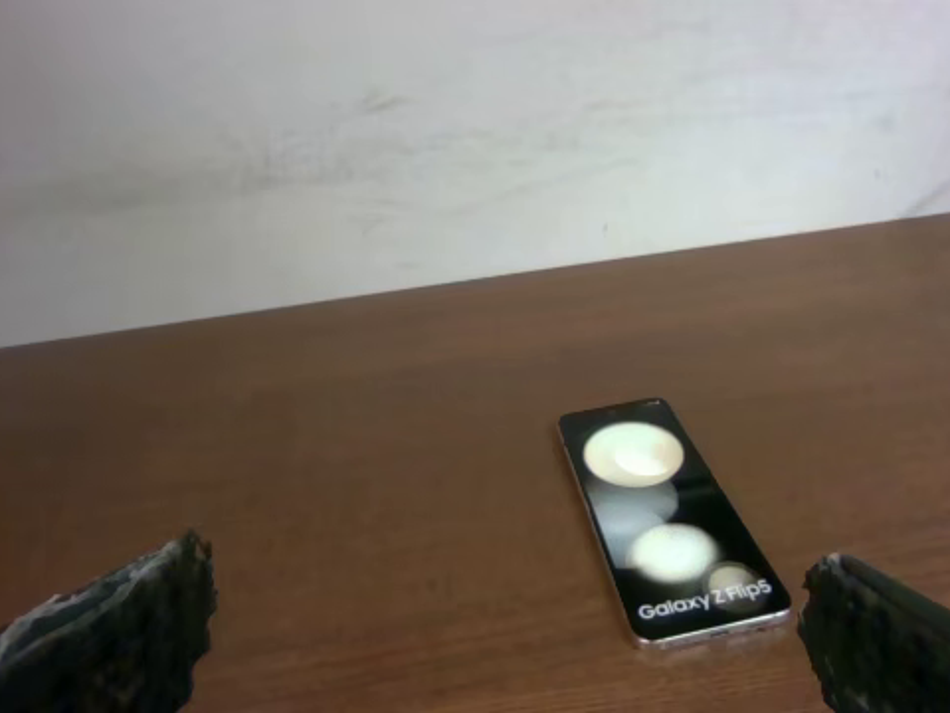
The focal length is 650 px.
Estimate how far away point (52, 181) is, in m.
0.533
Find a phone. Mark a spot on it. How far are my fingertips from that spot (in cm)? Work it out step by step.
Where the fingertips would meet: at (515, 586), depth ≈ 9.5 cm
Phone: at (699, 585), depth ≈ 28.7 cm
Ahead = object depth - fingertip depth = 28.7 - 9.5 = 19.2 cm
Right of the fingertips ≈ 8.1 cm
Down from the fingertips ≈ 6.8 cm
Total distance = √(ahead² + right² + down²) = √(19.2² + 8.1² + 6.8²) = 21.9 cm
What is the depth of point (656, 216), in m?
0.610
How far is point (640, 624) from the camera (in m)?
0.273
